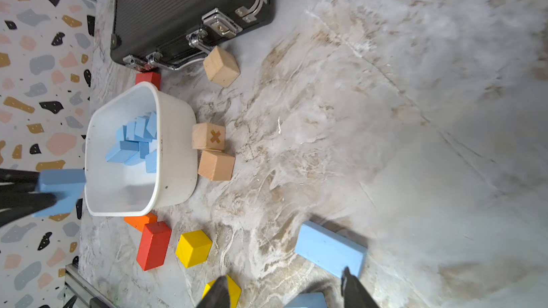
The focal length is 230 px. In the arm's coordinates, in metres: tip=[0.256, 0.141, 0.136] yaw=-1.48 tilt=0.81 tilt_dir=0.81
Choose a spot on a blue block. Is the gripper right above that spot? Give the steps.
Blue block: at (330, 250)
Where the gripper would land: (367, 236)
Gap right in the picture ≈ -0.028 m
Gap up in the picture ≈ -0.012 m
Picture right, in the arm's axes = (cos(yaw), sin(yaw)) = (cos(-1.48), sin(-1.48)) = (0.091, -0.996)
Picture up, in the arm's axes = (-sin(yaw), cos(yaw)) = (0.996, 0.091)
Move = gap right × picture right + gap up × picture up = -0.028 × (0.091, -0.996) + (-0.012) × (0.996, 0.091) = (-0.015, 0.027) m
Goal = tip + move = (0.256, 0.141) + (-0.015, 0.027) = (0.241, 0.168) m
Length of the move = √((-0.015)² + 0.027²) = 0.031 m
Lined up (within 0.02 m)? 0.031 ≥ 0.02, so no
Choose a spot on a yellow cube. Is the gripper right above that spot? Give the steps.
Yellow cube: at (194, 245)
Where the gripper would land: (367, 236)
Gap right in the picture ≈ -0.205 m
Gap up in the picture ≈ -0.031 m
Picture right, in the arm's axes = (cos(yaw), sin(yaw)) = (cos(-1.48), sin(-1.48)) = (0.091, -0.996)
Picture up, in the arm's axes = (-sin(yaw), cos(yaw)) = (0.996, 0.091)
Move = gap right × picture right + gap up × picture up = -0.205 × (0.091, -0.996) + (-0.031) × (0.996, 0.091) = (-0.050, 0.201) m
Goal = tip + move = (0.256, 0.141) + (-0.050, 0.201) = (0.206, 0.342) m
Length of the move = √((-0.050)² + 0.201²) = 0.207 m
Lined up (within 0.02 m)? 0.207 ≥ 0.02, so no
